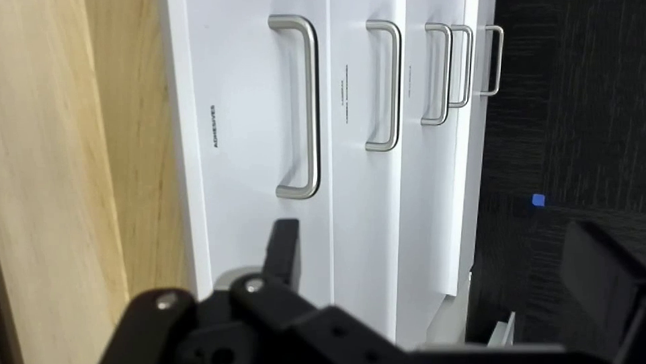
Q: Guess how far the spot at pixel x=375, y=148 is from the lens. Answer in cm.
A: 43.0 centimetres
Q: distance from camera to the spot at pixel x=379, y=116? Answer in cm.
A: 45.5 centimetres
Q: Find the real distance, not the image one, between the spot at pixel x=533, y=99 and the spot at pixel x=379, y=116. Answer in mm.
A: 599 millimetres
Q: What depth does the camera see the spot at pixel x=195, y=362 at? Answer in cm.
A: 11.1 centimetres
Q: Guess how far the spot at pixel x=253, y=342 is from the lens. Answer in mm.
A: 114 millimetres
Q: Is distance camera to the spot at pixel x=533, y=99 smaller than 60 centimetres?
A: Nope
